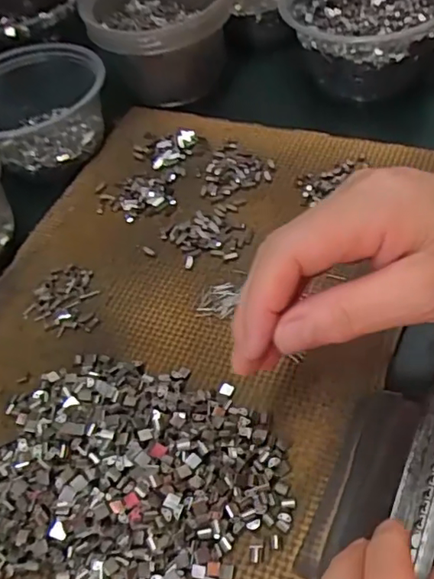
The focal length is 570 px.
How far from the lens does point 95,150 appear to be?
468 mm

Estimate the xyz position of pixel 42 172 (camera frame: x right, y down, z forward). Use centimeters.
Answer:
(-12.8, -8.4, 45.4)

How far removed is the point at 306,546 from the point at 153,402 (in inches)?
4.09

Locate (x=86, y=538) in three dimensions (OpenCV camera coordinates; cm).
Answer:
(-6.0, 11.5, 25.9)

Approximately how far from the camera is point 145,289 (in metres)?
0.374

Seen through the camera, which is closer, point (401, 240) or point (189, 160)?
point (401, 240)

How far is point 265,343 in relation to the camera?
219mm

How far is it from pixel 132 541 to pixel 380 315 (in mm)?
153

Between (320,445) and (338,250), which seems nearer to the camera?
(338,250)

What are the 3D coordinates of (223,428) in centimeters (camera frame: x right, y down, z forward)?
(0.3, 7.1, 28.8)

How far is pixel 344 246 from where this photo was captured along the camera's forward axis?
21.0 centimetres

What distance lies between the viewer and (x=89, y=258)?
1.303 ft

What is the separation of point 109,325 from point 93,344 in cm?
1.7

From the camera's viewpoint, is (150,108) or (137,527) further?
(150,108)

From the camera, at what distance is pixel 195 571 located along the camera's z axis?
248mm

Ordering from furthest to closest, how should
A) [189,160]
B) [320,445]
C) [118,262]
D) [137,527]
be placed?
[189,160]
[118,262]
[320,445]
[137,527]

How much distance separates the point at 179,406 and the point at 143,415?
0.021 meters

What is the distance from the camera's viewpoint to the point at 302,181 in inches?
16.19

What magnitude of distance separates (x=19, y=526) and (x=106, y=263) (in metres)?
0.180

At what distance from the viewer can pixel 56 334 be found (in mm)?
361

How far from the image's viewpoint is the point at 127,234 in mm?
410

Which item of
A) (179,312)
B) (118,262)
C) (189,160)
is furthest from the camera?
(189,160)

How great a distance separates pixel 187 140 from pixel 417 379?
256 mm
